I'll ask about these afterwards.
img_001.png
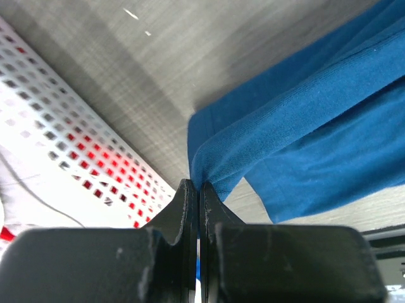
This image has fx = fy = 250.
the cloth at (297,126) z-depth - 15.0 centimeters
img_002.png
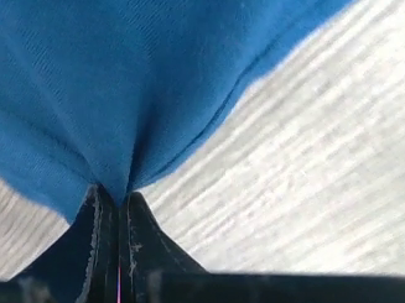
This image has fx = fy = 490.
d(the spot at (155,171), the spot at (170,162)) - 0.5 centimeters
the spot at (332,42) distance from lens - 11.8 centimeters
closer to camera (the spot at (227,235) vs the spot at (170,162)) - the spot at (170,162)
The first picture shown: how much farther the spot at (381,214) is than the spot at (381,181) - 5.1 centimeters
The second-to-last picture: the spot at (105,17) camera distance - 19.3 centimeters
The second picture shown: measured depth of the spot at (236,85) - 12.4 centimeters
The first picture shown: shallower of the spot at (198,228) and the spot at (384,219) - the spot at (198,228)
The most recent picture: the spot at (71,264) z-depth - 8.3 centimeters
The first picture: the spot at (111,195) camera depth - 19.9 centimeters
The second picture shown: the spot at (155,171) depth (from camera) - 14.4 centimeters
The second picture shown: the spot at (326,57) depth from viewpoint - 12.1 centimeters
